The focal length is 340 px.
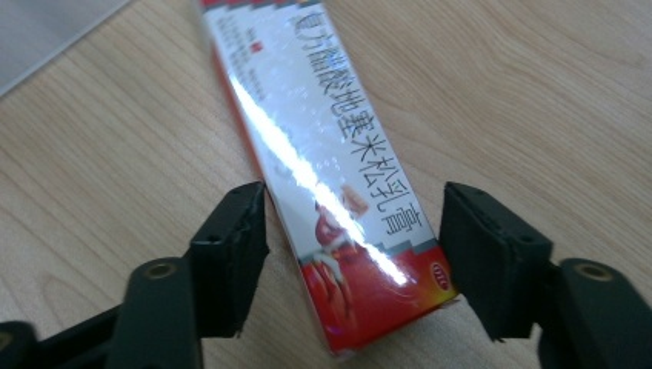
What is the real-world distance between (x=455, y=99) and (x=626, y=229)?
8.1 cm

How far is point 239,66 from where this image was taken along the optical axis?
108mm

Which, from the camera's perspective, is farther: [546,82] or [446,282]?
[546,82]

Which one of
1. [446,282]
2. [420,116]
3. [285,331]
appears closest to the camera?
[446,282]

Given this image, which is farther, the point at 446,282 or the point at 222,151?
the point at 222,151

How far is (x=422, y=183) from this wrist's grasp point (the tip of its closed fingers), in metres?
0.031

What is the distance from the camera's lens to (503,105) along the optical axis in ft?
0.452

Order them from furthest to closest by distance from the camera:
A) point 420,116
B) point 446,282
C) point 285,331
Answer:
1. point 420,116
2. point 285,331
3. point 446,282

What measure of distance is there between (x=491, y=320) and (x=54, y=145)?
5.89 inches

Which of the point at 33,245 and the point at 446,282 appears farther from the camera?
the point at 33,245

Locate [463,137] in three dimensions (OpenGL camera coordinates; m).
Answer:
(0.055, 0.018, -0.132)

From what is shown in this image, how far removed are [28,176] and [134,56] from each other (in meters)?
0.058

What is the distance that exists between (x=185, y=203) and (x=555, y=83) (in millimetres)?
159

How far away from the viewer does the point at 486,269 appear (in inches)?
2.82

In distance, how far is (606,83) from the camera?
0.144 meters

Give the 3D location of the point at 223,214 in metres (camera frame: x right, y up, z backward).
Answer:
(-0.023, -0.007, -0.076)

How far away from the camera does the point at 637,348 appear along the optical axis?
0.153 feet

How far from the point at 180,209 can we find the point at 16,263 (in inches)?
2.14

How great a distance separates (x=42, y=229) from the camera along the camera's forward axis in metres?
0.113

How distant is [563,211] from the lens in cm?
12.7

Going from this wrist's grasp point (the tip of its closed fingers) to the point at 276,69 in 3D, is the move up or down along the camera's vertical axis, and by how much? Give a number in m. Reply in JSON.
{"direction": "up", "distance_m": 0.043}

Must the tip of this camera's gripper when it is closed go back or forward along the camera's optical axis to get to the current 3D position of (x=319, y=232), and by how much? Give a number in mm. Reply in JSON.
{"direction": "back", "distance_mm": 19}

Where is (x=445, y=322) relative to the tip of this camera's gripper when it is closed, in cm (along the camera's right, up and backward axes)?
(3.2, -4.0, -0.1)

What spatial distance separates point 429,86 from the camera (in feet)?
0.452

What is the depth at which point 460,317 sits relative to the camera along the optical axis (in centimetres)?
11.4

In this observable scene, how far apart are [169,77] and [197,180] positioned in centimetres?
4.5

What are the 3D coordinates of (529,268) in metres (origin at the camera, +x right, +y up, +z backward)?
(0.040, -0.016, -0.064)
